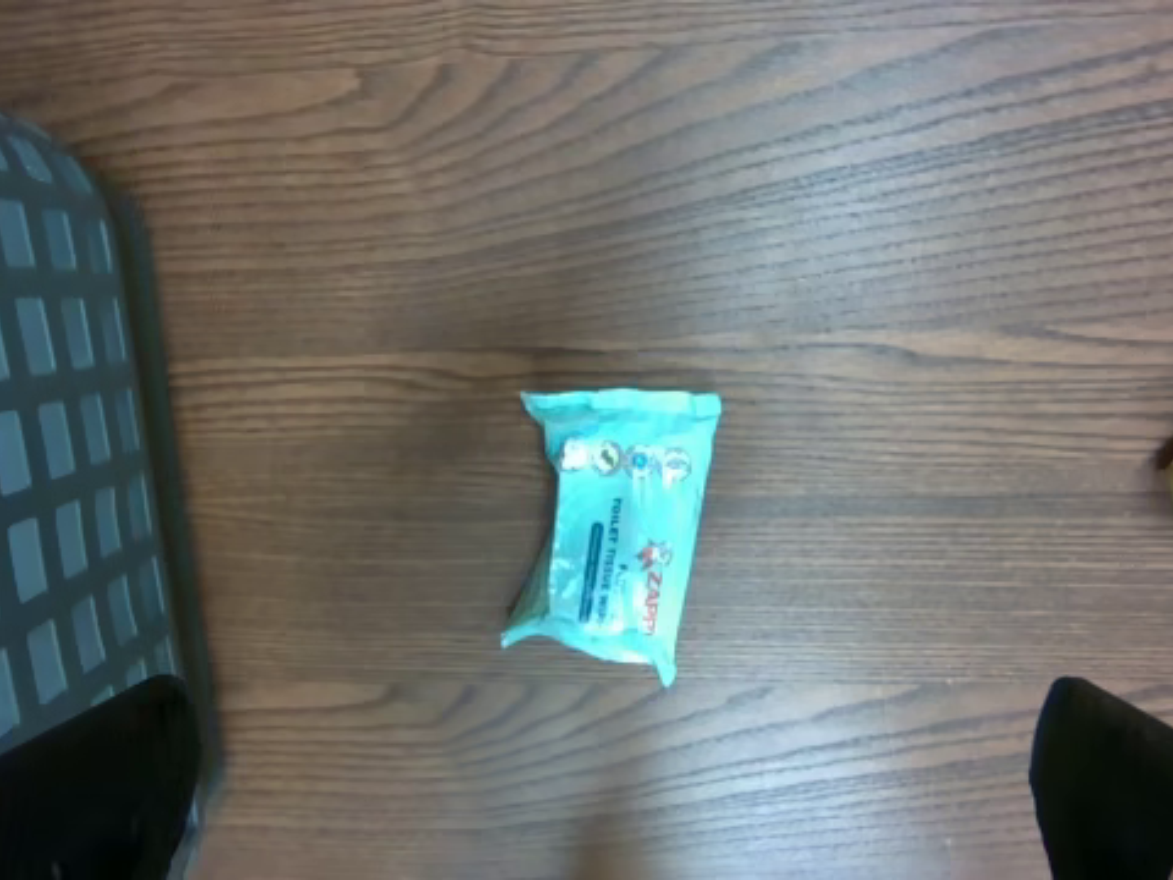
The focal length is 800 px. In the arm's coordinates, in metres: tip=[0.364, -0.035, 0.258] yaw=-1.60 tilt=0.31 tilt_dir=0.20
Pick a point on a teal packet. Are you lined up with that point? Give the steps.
Teal packet: at (629, 438)
Going straight down, the gripper lands at: (644, 429)
Offset right in the image ≈ -0.006 m
Offset up in the image ≈ -0.004 m
Image right, in the arm's axes = (cos(yaw), sin(yaw)) = (cos(-1.60), sin(-1.60)) = (-0.029, -1.000)
Image up, in the arm's axes = (-sin(yaw), cos(yaw)) = (1.000, -0.029)
Move = offset right × image right + offset up × image up = -0.006 × (-0.029, -1.000) + (-0.004) × (1.000, -0.029) = (-0.004, 0.006) m
Goal = tip + move = (0.364, -0.035) + (-0.004, 0.006) = (0.360, -0.029) m
Distance to move = √((-0.004)² + 0.006²) = 0.007 m
Lined up (within 0.02 m)? 0.007 < 0.02, so yes
